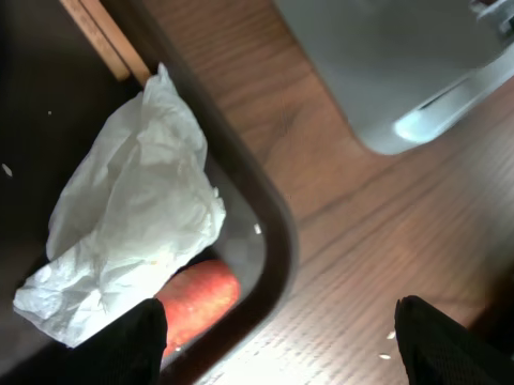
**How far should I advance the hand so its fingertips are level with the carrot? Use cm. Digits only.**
4.9

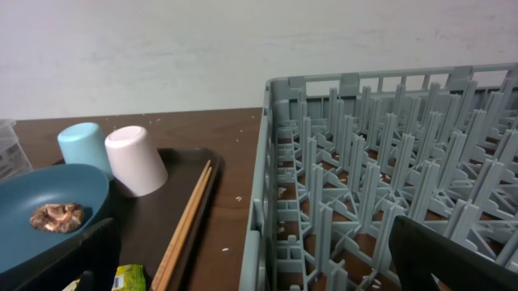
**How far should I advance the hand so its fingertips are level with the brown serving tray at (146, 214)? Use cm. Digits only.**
20.0

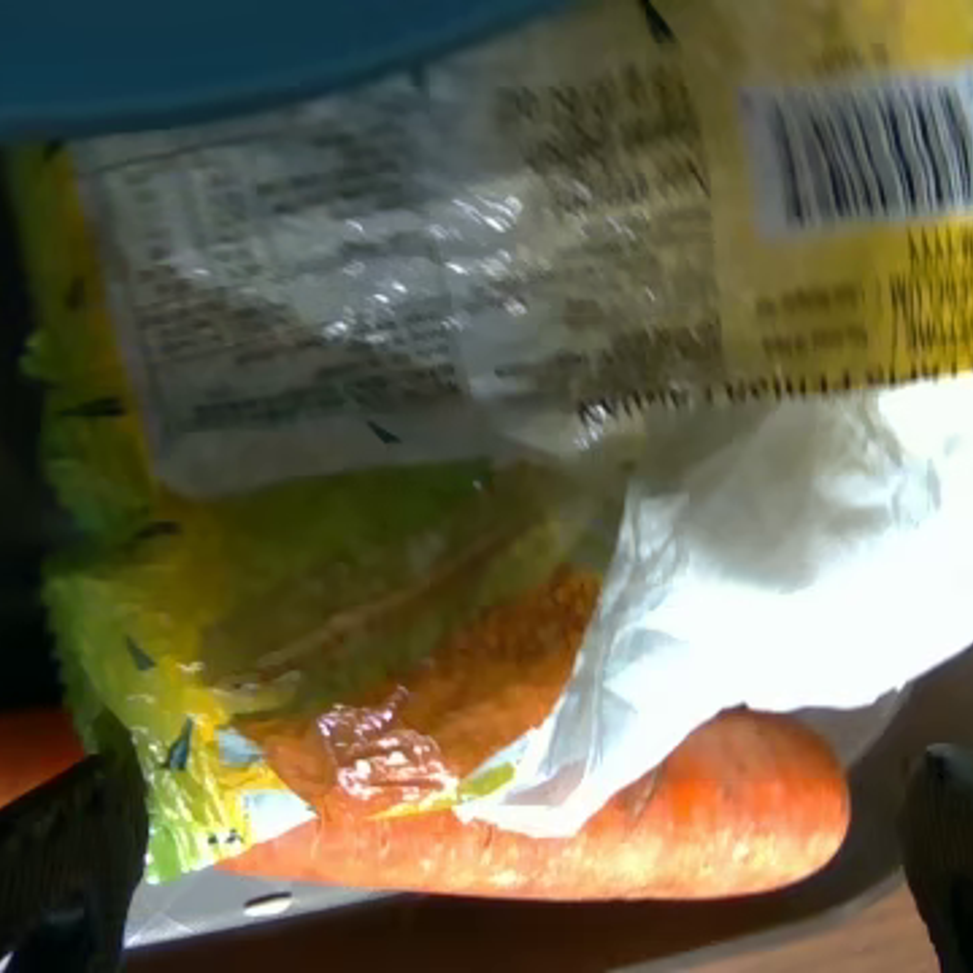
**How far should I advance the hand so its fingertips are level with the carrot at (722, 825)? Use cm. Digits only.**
1.9

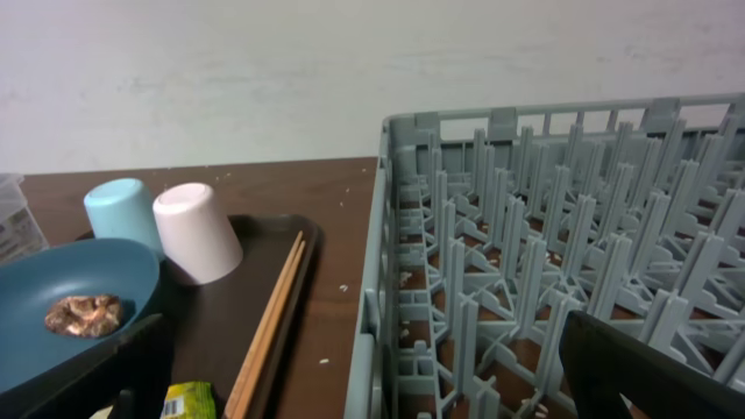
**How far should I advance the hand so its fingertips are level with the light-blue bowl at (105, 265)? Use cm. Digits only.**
23.8

